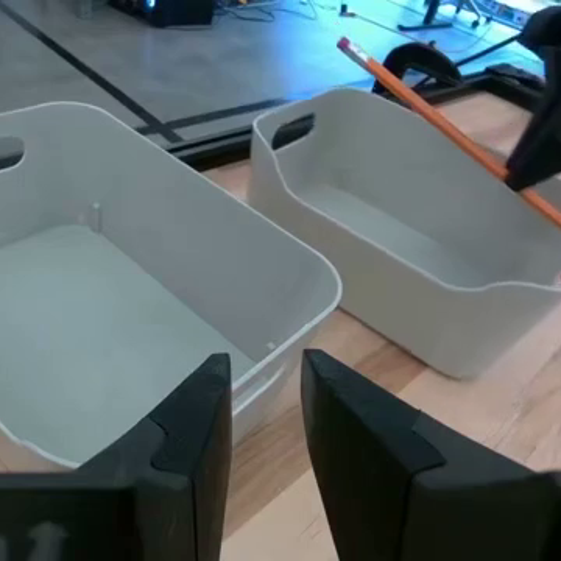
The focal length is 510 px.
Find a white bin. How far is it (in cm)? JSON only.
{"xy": [449, 256], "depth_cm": 36.9}
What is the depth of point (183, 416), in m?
0.074
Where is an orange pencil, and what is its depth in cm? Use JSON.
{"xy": [494, 162], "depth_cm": 30.3}
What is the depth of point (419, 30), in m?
3.665
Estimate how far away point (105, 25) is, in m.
2.957
